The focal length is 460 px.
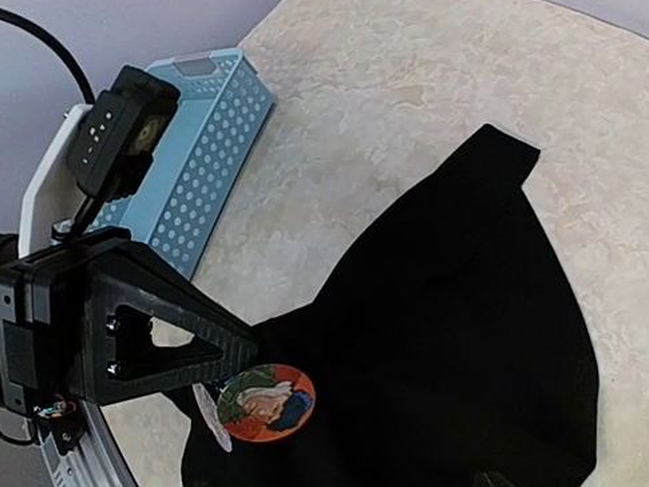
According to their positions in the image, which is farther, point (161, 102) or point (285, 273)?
point (285, 273)

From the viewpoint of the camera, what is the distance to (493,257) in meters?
0.339

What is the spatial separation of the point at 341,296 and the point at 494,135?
194mm

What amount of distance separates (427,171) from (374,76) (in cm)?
15.1

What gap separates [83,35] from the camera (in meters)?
0.533

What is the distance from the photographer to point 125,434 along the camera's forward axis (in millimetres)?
457

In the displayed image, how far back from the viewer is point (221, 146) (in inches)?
19.14

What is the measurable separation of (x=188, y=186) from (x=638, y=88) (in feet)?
1.494

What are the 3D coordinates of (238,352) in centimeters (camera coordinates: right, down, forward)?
(-3.6, 4.5, 18.4)

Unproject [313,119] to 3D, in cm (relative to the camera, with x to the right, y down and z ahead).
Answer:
(-1.2, -13.9, 50.2)

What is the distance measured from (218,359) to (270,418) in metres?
0.034

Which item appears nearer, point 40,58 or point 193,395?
point 193,395

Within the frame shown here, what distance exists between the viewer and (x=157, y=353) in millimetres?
204

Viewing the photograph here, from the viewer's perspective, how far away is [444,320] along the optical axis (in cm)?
32.3

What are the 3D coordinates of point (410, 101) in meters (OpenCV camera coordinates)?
(0.087, -0.147, 0.449)

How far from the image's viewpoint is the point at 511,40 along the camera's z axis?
421mm

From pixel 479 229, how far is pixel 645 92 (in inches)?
8.39

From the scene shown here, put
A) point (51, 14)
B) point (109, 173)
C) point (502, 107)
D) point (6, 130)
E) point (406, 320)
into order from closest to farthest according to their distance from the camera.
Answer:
1. point (109, 173)
2. point (406, 320)
3. point (502, 107)
4. point (51, 14)
5. point (6, 130)

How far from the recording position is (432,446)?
292mm

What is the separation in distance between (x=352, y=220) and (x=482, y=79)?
194 millimetres

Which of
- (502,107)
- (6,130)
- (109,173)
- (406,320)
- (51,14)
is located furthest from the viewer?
(6,130)

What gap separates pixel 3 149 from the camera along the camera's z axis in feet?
1.749

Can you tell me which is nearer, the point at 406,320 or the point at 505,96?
the point at 406,320
